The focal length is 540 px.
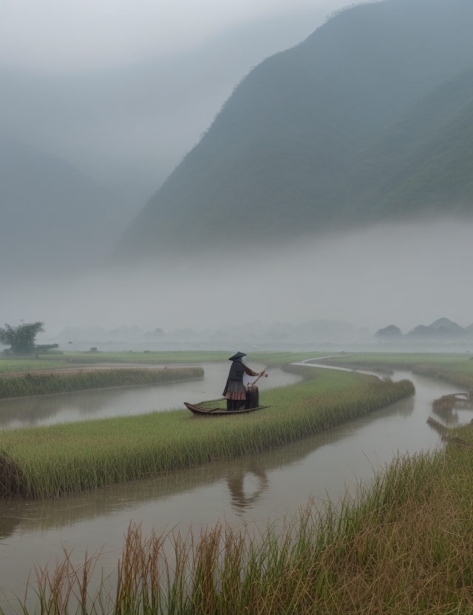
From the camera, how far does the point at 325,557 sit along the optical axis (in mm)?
4918

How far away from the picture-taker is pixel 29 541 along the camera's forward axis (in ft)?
23.0

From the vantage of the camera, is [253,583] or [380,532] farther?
[380,532]

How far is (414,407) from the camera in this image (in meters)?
21.1

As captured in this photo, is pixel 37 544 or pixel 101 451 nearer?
pixel 37 544

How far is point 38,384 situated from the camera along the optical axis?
91.4ft

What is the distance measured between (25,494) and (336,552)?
19.0 feet

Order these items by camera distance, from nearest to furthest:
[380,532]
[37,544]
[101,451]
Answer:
[380,532]
[37,544]
[101,451]

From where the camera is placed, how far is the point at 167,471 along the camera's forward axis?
10.7m

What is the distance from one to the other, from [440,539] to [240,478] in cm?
541

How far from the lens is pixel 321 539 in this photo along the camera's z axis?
5.44 meters

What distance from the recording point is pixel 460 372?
36.1 metres

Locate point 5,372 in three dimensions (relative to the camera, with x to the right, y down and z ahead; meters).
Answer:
(-12.67, 3.59, 29.72)

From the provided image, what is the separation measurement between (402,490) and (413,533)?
1.81 m

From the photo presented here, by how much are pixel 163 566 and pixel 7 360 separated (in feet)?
154

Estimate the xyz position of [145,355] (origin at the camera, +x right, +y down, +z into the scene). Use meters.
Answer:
(-11.69, 6.11, 69.38)

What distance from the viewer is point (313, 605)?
13.6 ft

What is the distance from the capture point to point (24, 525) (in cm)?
768

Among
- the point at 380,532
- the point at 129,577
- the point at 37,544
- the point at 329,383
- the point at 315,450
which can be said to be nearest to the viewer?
the point at 129,577

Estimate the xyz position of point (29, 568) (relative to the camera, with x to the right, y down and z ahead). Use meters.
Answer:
(-2.20, 2.78, 5.77)

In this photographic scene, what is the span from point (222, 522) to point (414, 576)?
3201mm

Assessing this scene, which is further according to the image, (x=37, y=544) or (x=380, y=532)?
(x=37, y=544)

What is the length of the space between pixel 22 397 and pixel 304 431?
17258 millimetres
